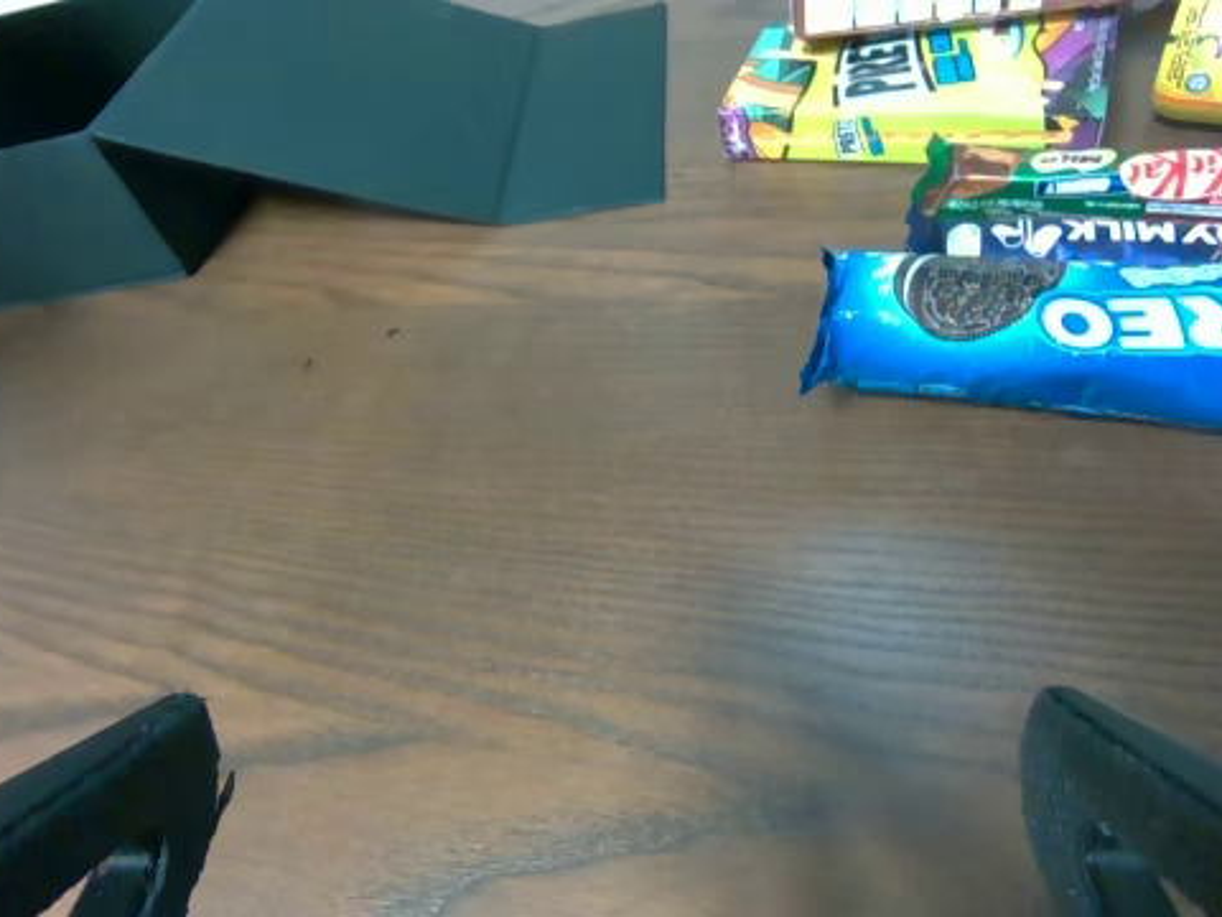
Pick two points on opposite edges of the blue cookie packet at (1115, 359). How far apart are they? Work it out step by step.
Real size ≈ 4.2 cm
Opposite edges: (1114, 415), (1119, 265)
Size in pixels = √((1119 − 1114)² + (415 − 265)²) = 150 px
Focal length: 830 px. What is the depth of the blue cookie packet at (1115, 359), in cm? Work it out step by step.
Distance from the camera = focal length × real size ÷ size in pixels = 830 × 4.2 ÷ 150 = 23.2 cm
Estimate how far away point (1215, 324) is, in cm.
21.6
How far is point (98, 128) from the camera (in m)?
0.36
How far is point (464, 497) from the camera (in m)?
0.28
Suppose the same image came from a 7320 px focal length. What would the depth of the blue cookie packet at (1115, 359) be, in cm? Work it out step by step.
Distance from the camera = focal length × real size ÷ size in pixels = 7320 × 4.2 ÷ 150 = 205.0 cm
